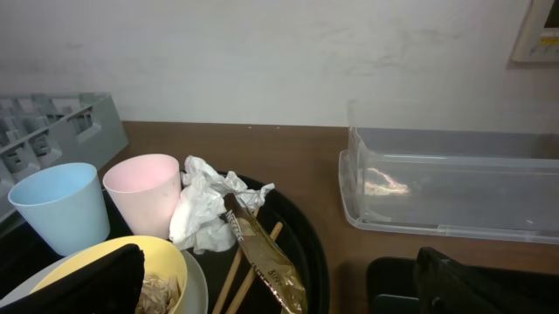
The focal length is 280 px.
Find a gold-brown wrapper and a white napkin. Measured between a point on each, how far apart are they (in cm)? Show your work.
Gold-brown wrapper: pixel (272, 265), depth ≈ 26.6 cm
White napkin: pixel (198, 230), depth ≈ 31.3 cm
Offset in the image plane ≈ 8.5 cm
Depth offset = 31.3 - 26.6 = 4.7 cm
Straight-line distance = √(offset in the image plane² + depth offset²) = √(8.5² + 4.7²) = 9.7 cm
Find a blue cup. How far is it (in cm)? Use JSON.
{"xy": [71, 215], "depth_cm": 28.0}
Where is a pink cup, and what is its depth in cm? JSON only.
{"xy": [142, 180], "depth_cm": 33.5}
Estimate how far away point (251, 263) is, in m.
0.27
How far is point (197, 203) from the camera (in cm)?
30.3
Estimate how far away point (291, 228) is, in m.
0.33
